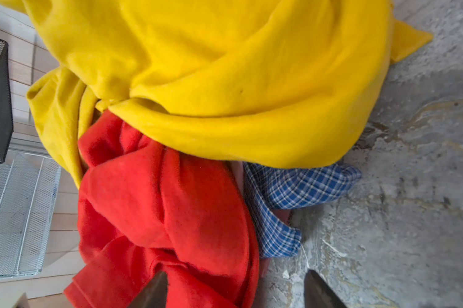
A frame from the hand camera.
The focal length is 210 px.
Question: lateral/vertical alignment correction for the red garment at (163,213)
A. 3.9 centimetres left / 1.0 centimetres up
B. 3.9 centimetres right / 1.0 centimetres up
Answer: A

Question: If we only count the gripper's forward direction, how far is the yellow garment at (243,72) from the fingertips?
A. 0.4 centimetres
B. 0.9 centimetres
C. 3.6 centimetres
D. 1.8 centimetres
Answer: C

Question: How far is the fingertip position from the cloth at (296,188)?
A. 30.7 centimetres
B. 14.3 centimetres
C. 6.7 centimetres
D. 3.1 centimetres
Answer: C

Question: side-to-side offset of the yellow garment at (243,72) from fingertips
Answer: 0.5 centimetres right.

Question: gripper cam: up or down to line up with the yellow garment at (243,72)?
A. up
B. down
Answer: A

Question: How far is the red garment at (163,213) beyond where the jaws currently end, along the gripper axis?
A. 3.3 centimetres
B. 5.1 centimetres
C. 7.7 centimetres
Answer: A

